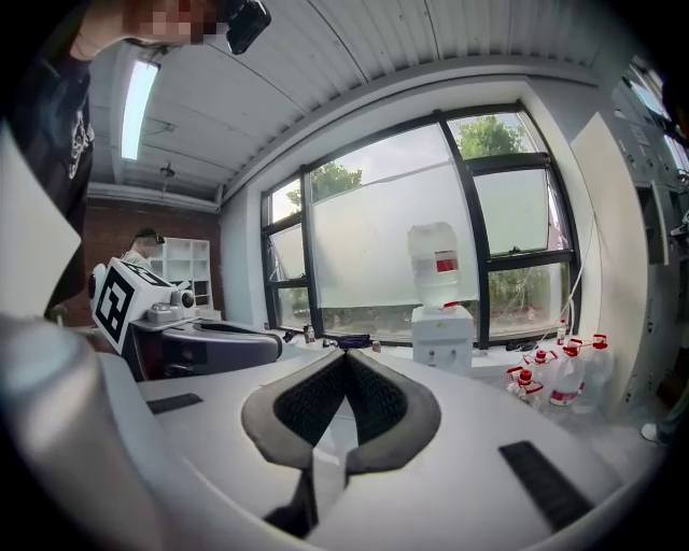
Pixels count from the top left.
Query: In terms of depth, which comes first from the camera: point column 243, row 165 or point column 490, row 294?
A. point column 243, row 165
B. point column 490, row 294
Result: B
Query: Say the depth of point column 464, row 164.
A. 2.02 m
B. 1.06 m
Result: B
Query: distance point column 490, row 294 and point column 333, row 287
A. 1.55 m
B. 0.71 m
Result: A
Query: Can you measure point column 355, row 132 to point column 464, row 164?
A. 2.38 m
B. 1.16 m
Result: B
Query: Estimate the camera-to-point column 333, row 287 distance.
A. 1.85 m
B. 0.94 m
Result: A
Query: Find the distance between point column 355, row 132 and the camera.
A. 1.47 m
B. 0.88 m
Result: A
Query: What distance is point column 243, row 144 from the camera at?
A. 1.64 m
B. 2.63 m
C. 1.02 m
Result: A
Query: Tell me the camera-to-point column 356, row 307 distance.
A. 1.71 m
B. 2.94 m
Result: A
